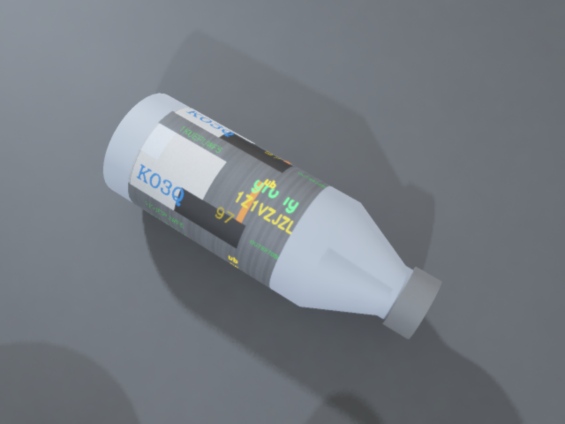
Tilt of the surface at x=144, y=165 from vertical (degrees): 53
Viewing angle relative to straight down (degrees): 24
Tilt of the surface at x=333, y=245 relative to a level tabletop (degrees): 25
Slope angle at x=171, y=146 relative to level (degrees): 7
